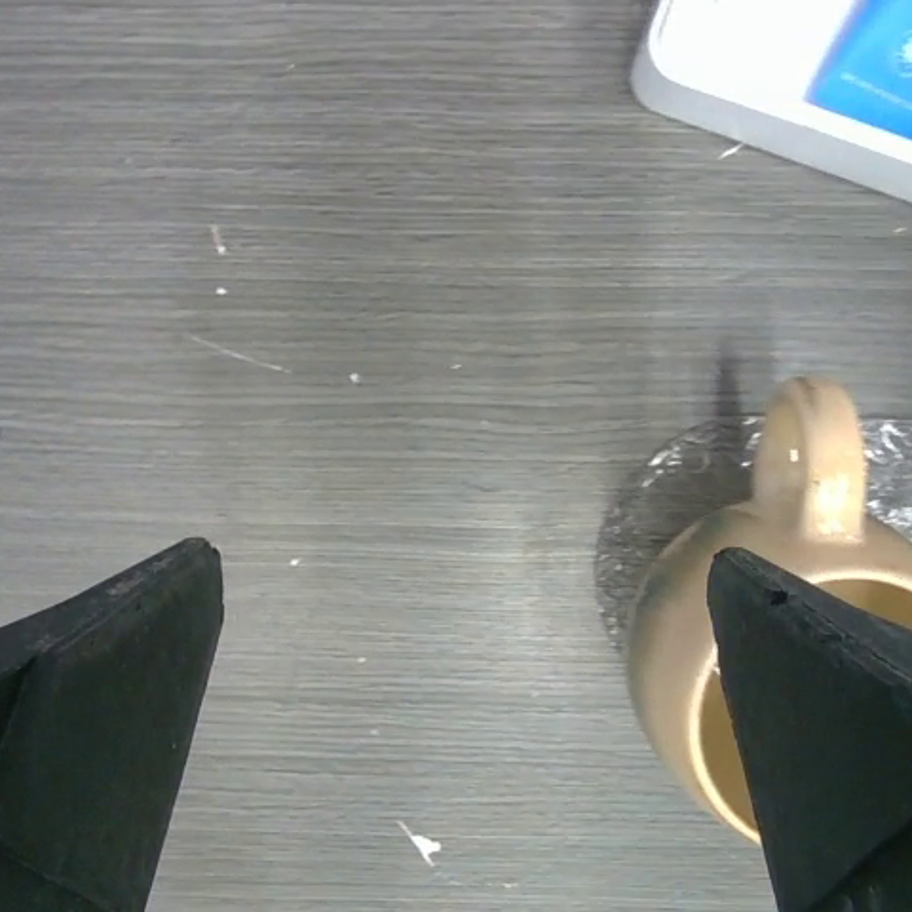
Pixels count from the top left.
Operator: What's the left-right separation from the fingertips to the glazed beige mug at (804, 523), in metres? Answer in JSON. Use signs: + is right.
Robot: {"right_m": 0.091}
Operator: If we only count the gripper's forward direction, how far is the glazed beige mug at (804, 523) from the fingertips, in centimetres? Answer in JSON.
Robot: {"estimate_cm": 4.7}
